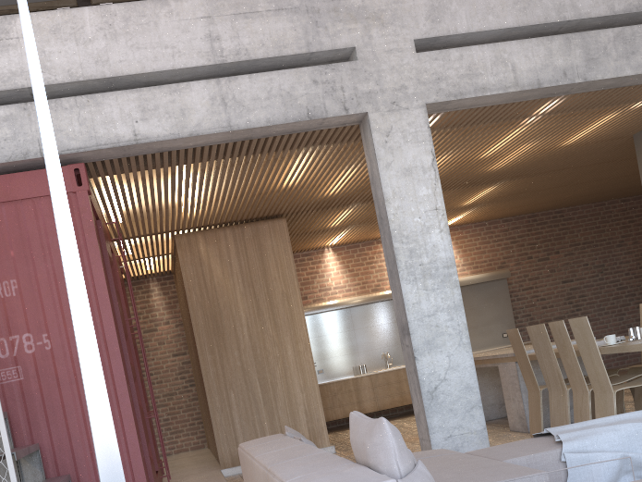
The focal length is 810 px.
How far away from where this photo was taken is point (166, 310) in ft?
47.2

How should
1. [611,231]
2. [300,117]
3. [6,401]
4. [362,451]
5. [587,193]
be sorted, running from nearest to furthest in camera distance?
[362,451] < [6,401] < [300,117] < [587,193] < [611,231]

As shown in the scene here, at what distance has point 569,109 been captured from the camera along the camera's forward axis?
8582 millimetres

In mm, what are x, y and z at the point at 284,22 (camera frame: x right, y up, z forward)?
(-309, 1792, 7248)

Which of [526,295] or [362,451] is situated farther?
[526,295]

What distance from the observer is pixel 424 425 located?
22.8 ft

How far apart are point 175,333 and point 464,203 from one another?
5.46 metres

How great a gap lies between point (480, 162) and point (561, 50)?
2716mm

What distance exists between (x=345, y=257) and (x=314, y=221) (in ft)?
10.4

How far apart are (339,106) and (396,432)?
4550 millimetres

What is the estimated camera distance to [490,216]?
15.4 meters

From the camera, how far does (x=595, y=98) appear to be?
27.4 ft

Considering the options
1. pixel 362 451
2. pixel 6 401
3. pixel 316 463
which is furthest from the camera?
pixel 6 401

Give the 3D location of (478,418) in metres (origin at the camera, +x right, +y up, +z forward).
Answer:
(1.38, -1.54, 6.95)

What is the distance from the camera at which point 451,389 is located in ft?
22.8

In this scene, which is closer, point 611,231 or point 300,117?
point 300,117

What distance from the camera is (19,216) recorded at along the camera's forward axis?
669 centimetres

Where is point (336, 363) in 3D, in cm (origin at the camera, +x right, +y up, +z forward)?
(28, -216, 1434)

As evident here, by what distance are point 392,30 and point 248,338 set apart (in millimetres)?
4672

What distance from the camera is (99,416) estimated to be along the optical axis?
109 inches

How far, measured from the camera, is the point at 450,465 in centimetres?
481

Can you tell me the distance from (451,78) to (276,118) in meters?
1.60

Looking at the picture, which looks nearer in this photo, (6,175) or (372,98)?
(6,175)
